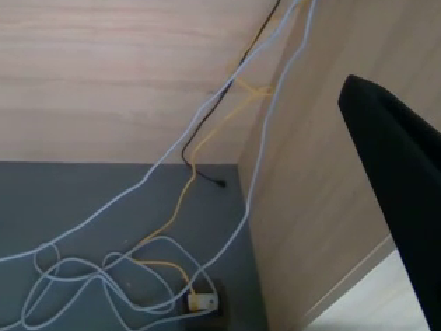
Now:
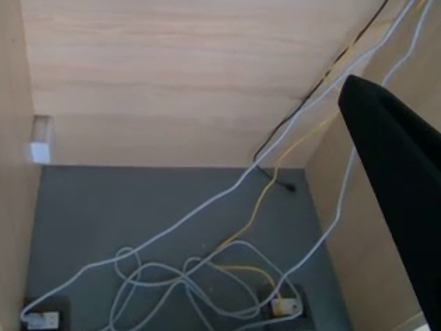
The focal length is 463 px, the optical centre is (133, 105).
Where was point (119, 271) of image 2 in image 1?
[37, 266]
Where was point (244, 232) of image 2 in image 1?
[167, 227]
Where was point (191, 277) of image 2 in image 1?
[108, 272]
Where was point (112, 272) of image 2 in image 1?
[30, 267]
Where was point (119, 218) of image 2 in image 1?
[43, 213]
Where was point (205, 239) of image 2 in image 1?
[127, 234]
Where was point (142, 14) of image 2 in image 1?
[38, 8]
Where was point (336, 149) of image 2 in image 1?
[256, 143]
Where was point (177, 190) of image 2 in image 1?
[105, 185]
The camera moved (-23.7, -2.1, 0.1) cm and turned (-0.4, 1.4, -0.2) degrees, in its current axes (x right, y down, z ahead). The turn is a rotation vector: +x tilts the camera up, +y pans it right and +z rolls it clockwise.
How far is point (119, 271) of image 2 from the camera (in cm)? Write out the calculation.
Match in image 1: (37, 266)
Lens distortion: small
Corrected for the turn = (37, 266) rotated by (0.4, -1.4, 0.2) degrees = (25, 263)
Shift in x = 25 - 119 = -94 px
Pixels from centre = 25 - 133 = -108 px
Depth = (focal length * move right - pixels from centre * move ahead) / shift = (463 * (-23.7) - (-108) * 0.1) / (-94) = (-10973.1 - (-10.8)) / (-94) = -10962.3 / (-94) = 116.6 cm
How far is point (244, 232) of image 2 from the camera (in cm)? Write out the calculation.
Match in image 1: (167, 227)
Lens distortion: small
Corrected for the turn = (167, 227) rotated by (0.4, -1.4, 0.2) degrees = (155, 223)
Shift in x = 155 - 244 = -89 px
Pixels from centre = 155 - 133 = 22 px
Depth = (focal length * move right - pixels from centre * move ahead) / shift = (463 * (-23.7) - 22 * 0.1) / (-89) = (-10973.1 - 2.2) / (-89) = -10975.3 / (-89) = 123.3 cm
